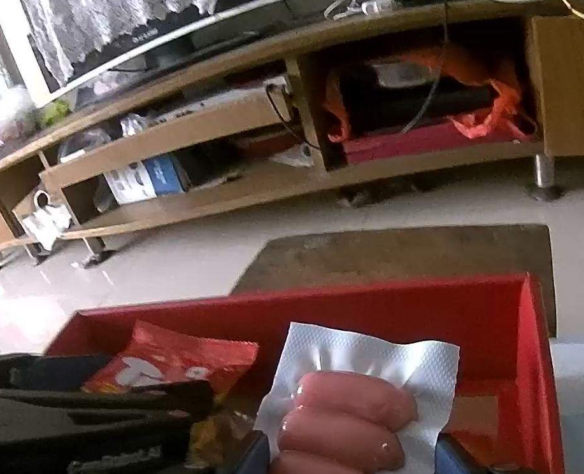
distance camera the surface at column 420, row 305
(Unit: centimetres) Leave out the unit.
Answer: 21.4
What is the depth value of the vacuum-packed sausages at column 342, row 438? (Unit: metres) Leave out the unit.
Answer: 0.129
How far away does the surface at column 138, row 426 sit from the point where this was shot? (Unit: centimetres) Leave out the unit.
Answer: 12.0
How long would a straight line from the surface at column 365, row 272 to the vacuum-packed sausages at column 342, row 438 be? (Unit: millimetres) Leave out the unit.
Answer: 265
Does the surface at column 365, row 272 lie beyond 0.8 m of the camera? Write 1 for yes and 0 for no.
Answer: 0
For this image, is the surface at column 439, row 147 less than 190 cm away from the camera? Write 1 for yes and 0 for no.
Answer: 1
